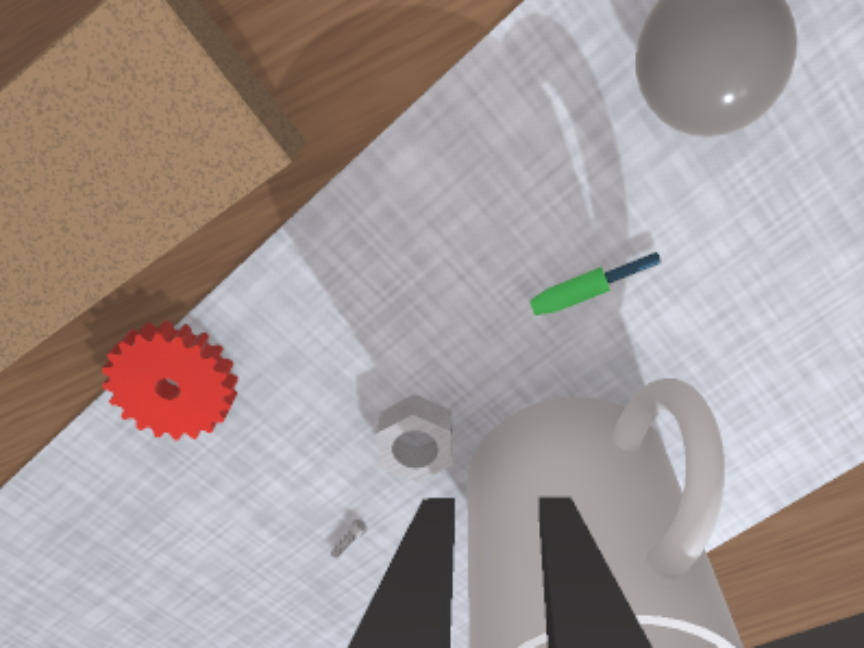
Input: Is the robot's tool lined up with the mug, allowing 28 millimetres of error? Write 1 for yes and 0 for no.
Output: 0
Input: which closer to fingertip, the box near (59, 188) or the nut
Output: the nut
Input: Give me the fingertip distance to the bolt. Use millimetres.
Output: 159 millimetres
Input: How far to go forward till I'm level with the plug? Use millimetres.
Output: 105 millimetres
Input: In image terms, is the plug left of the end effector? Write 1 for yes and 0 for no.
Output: 0
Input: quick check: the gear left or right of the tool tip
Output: left
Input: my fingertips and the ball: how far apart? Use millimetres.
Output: 115 millimetres
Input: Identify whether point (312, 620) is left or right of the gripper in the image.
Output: left
